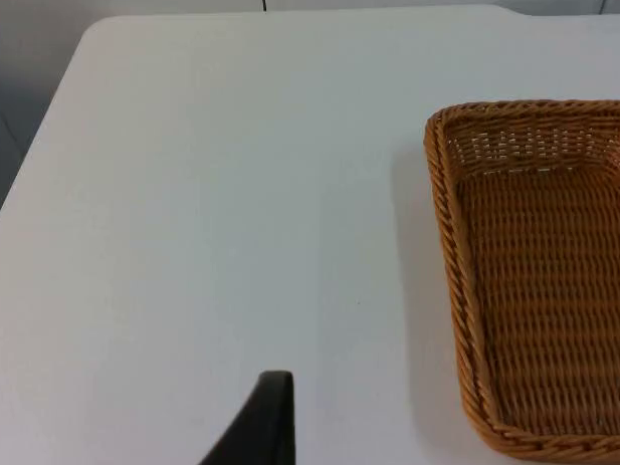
Measured from the camera, point 312,58 sits behind point 14,320 by 8.5 inches.
From point 72,341 to point 420,266 it is 10.7 inches.
The distance from the camera to point 420,266 is 19.4 inches.
